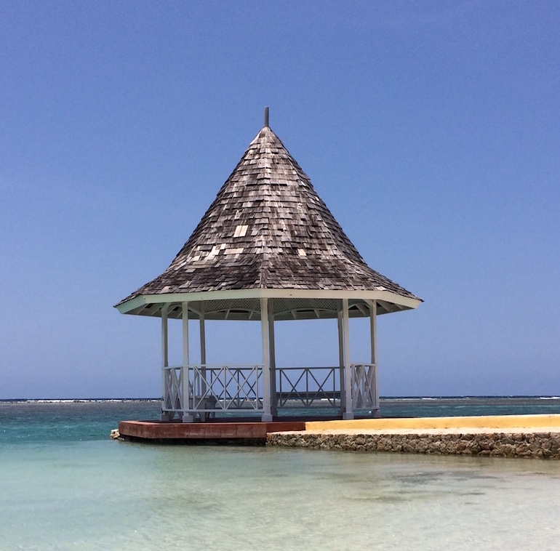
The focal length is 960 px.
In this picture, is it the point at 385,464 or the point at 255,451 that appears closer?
the point at 385,464

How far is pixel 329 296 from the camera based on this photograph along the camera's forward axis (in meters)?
17.0

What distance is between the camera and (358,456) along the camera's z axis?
1444 cm

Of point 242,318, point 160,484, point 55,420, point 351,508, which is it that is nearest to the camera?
point 351,508

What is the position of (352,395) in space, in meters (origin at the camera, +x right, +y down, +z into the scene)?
(1.36, 2.27, 17.98)

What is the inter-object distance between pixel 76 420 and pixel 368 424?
29691mm

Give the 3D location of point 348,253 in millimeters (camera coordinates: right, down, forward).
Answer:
(1350, -440, 18969)

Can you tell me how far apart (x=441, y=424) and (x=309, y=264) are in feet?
13.0

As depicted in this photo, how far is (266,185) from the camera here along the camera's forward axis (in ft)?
62.5

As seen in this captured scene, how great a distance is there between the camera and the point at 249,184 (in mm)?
19234

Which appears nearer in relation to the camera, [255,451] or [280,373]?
[255,451]

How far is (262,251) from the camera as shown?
701 inches

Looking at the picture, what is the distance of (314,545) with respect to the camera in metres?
7.55

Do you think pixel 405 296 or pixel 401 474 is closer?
pixel 401 474

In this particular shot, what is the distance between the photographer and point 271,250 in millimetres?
17859

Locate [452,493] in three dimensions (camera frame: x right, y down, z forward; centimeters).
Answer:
(183, 232, 1018)

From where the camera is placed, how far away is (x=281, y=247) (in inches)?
708

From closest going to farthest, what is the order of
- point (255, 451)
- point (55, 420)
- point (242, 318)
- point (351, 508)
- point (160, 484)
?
point (351, 508), point (160, 484), point (255, 451), point (242, 318), point (55, 420)

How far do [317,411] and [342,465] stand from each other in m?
40.1

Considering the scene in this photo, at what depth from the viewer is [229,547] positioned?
757 cm

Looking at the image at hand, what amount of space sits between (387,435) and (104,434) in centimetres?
1281

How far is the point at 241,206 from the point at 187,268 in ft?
5.79

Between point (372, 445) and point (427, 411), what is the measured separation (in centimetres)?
4341
